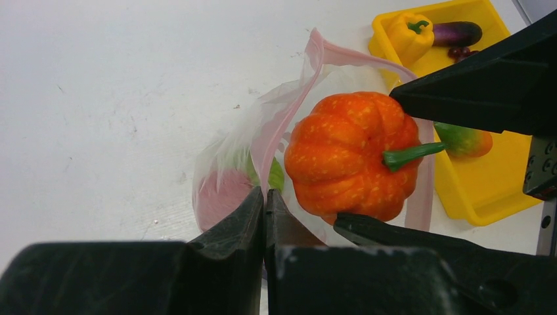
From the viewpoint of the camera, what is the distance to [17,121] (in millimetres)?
412

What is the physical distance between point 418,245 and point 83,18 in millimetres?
591

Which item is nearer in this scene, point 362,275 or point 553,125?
point 362,275

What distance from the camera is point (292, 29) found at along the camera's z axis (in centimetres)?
52.1

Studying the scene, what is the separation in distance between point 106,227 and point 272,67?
358 millimetres

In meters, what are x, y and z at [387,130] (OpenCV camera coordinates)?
(0.059, -0.016, 0.150)

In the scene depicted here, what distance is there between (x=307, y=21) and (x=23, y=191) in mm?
527

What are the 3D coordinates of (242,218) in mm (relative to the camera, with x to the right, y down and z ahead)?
(-12, 20, 99)

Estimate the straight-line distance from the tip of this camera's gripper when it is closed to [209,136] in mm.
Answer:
315

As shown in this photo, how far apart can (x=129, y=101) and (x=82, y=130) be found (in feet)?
0.261

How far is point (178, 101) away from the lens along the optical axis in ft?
1.487

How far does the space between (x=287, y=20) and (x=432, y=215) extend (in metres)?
0.426

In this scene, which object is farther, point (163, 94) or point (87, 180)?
point (163, 94)

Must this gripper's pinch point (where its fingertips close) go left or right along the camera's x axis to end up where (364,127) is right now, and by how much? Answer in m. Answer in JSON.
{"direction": "right", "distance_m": 0.049}

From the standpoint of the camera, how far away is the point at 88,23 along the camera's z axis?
47.0 centimetres

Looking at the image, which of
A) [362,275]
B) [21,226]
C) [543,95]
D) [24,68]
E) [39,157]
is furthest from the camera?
[24,68]

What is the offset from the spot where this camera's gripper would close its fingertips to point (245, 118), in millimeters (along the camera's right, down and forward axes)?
(-44, -85, 307)

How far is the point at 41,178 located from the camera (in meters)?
0.394

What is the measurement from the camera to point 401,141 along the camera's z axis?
153 mm

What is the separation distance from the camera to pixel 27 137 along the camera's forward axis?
1.335 feet

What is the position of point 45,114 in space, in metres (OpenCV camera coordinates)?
(-0.345, -0.070, 0.419)

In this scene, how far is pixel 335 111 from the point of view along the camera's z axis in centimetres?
14.8

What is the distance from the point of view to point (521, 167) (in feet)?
1.647

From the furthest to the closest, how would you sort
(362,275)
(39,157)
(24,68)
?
(24,68), (39,157), (362,275)

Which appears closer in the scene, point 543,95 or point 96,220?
point 543,95

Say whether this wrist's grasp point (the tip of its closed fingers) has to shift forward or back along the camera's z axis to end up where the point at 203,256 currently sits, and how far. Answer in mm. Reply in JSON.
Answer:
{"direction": "back", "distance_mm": 109}

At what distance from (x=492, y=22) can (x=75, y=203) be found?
2.486 feet
